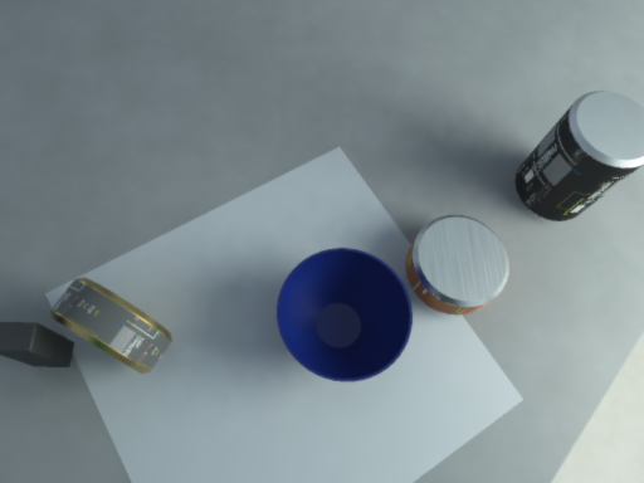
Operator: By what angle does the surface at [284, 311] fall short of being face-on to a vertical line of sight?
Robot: 62°
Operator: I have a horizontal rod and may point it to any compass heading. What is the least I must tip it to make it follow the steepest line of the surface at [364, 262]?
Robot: 65°
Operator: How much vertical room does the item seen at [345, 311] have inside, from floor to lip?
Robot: 5 cm
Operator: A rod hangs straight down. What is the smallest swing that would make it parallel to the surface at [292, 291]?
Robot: 29°
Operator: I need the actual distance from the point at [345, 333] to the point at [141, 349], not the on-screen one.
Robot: 17 cm
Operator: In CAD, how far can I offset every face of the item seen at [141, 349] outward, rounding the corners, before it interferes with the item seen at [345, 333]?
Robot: 8 cm
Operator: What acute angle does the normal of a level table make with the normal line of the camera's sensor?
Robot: 23°
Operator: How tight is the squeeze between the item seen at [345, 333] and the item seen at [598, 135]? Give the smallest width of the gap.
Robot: 17 cm
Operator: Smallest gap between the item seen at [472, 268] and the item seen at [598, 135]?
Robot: 6 cm
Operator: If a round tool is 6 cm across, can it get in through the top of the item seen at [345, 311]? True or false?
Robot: true
